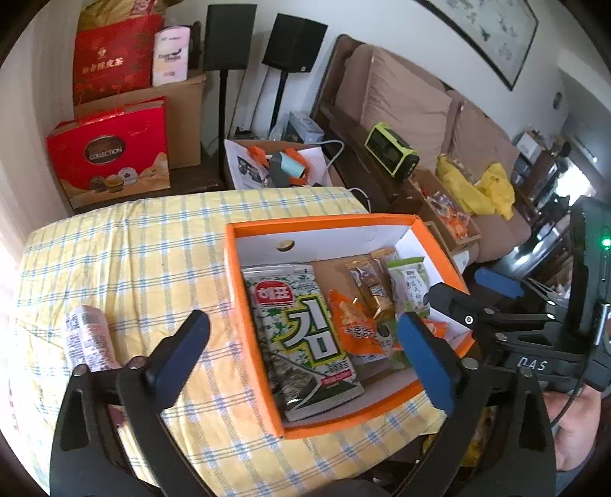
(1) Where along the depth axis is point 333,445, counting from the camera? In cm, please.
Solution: 16.2 cm.
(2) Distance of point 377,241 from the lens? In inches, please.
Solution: 12.2 in.
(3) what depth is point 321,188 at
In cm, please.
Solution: 40.3 cm.
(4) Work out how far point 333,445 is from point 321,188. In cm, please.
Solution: 37.6 cm.
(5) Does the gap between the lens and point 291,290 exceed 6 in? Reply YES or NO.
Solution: YES.
